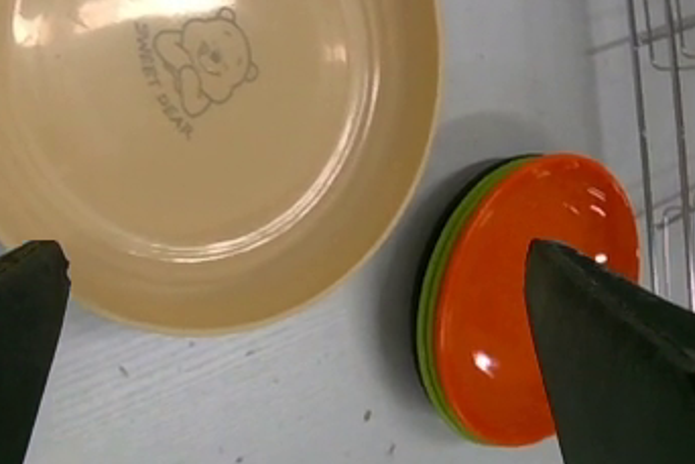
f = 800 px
- Check whether the tan plate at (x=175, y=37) lies right of the TCP.
- no
- How far forward of the tool tip is the tan plate, along the tool axis? Tell me briefly.
- 14.9 cm ahead.
